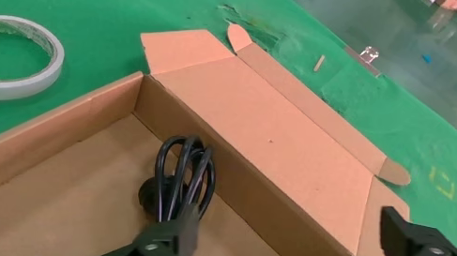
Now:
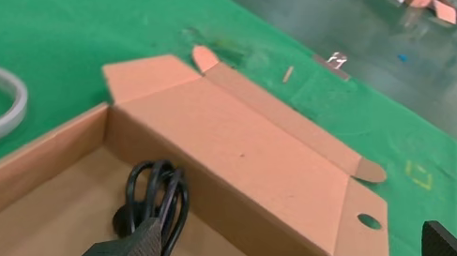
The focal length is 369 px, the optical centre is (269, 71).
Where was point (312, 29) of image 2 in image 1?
[338, 19]
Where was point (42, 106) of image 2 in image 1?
[77, 67]
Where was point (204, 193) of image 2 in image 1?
[230, 175]
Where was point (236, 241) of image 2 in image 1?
[257, 227]
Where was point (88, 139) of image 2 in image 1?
[121, 106]
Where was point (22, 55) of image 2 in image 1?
[60, 13]
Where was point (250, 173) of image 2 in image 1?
[278, 161]
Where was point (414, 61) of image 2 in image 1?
[437, 63]
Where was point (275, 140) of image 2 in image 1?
[303, 129]
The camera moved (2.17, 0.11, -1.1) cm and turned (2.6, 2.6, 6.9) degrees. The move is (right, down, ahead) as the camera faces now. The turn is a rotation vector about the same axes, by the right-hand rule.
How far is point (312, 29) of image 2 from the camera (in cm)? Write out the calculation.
Match in image 1: (338, 19)
Lens distortion: small
Corrected for the turn = (338, 19) rotated by (-2.6, -2.6, -6.9) degrees = (315, 29)
Parallax in x = 315 - 312 = 3 px, too small to triangulate
Depth ≈ 281.9 cm
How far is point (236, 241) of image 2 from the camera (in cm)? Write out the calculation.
Match in image 1: (257, 227)
Lens distortion: small
Corrected for the turn = (257, 227) rotated by (-2.6, -2.6, -6.9) degrees = (260, 249)
Parallax in x = 260 - 236 = 24 px
Pixels from centre = 260 - 269 = -9 px
Depth = (focal length × move right - pixels from centre × move ahead) / parallax = (369 × 2.17 - (-9) × (-1.1)) / 24 = (800.73 - 9.9) / 24 = 790.83 / 24 = 33.0 cm
